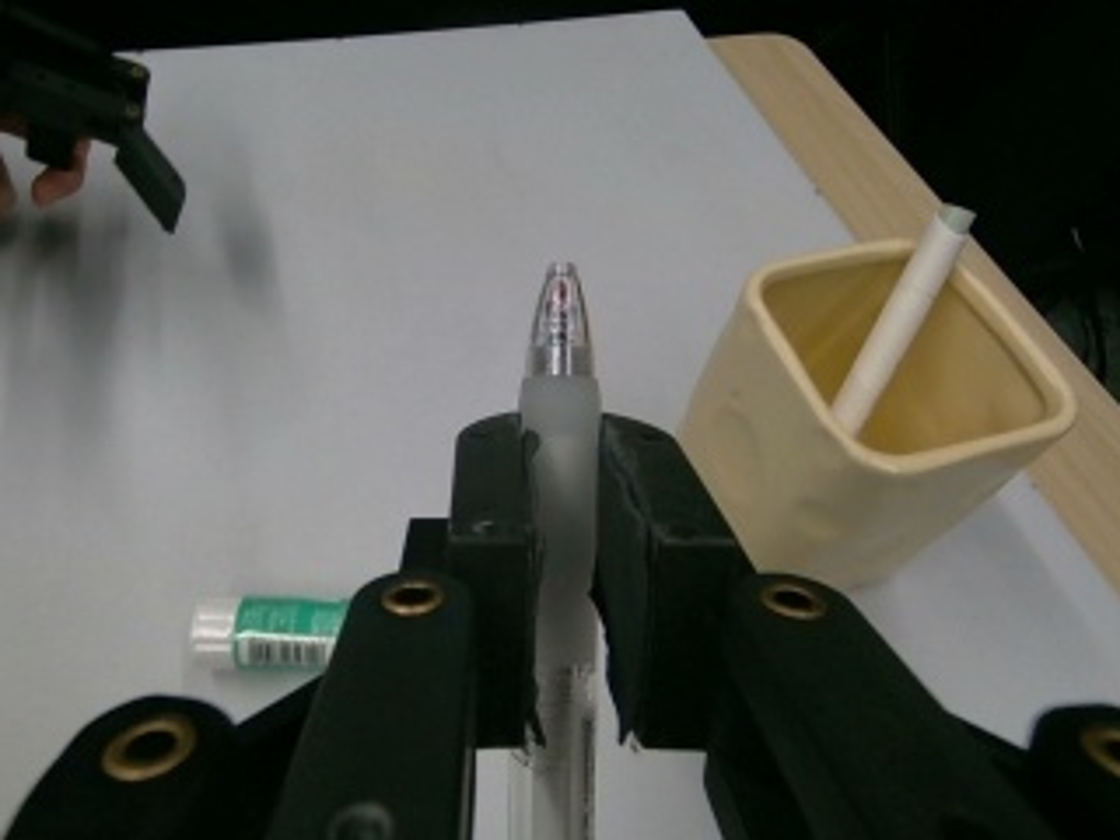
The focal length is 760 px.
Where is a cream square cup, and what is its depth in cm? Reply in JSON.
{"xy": [834, 498], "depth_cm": 21.8}
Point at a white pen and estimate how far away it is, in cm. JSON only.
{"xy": [551, 386], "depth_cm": 8.6}
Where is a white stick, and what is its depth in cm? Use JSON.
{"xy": [932, 257], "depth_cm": 24.0}
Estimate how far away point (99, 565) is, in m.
0.290
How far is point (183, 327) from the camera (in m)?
0.360
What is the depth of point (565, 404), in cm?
8.6
